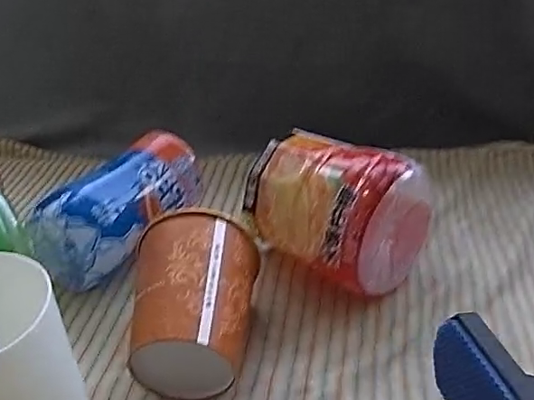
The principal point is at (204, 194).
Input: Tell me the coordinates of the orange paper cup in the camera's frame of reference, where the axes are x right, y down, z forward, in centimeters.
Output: (-0.5, 7.0, 25.5)
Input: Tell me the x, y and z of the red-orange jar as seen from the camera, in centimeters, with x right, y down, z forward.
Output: (7.1, 2.9, 29.4)
